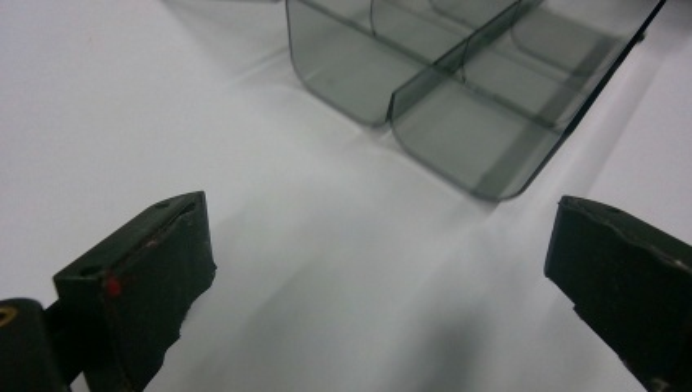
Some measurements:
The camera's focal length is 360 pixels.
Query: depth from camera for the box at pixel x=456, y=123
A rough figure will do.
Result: 17 centimetres
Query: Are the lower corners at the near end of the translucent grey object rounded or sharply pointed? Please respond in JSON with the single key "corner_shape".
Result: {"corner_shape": "rounded"}
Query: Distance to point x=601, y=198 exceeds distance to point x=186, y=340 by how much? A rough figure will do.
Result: 4 centimetres
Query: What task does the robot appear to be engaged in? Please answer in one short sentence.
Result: The open gripper appears to be positioned to approach or grasp a divided, see-through container.
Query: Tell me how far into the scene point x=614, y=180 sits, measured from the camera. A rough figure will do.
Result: 16 centimetres
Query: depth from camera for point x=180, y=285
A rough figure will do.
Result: 7 centimetres
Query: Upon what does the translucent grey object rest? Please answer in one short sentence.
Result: The translucent grey object rests on a plain white surface.
